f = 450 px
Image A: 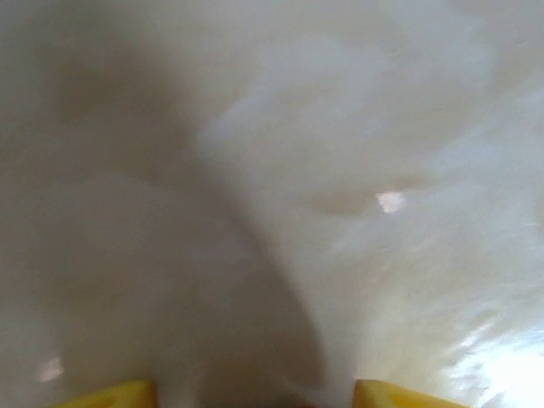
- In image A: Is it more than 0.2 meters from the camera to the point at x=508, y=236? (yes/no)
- No
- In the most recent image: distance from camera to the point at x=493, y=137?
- 0.079 meters
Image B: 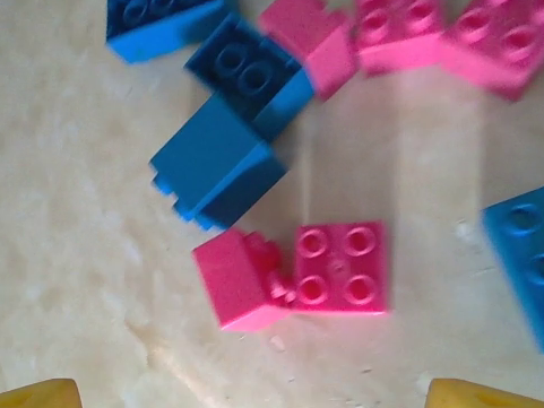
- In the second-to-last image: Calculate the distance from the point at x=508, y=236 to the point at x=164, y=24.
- 0.071 meters
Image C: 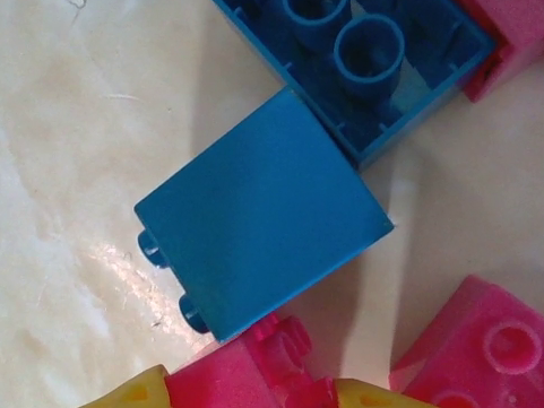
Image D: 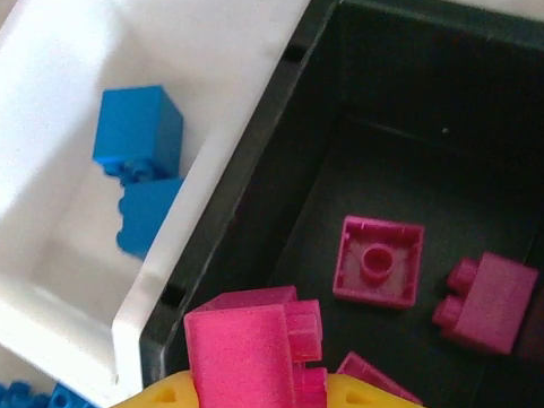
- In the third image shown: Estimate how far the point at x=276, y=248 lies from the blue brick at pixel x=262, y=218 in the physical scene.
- 0.006 meters
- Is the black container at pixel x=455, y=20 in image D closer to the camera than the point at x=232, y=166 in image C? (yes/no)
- No
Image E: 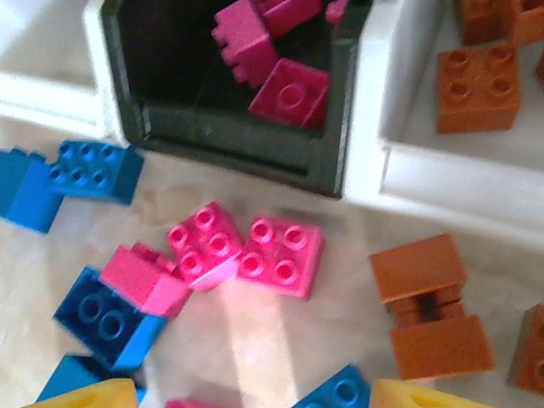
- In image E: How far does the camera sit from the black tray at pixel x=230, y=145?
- 0.208 meters
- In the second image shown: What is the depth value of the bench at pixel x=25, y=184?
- 0.244 meters
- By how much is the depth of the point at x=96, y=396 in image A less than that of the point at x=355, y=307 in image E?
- 0.123 meters
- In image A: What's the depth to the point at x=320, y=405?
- 0.094 meters
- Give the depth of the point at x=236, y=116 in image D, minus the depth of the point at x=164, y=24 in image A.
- 0.083 meters
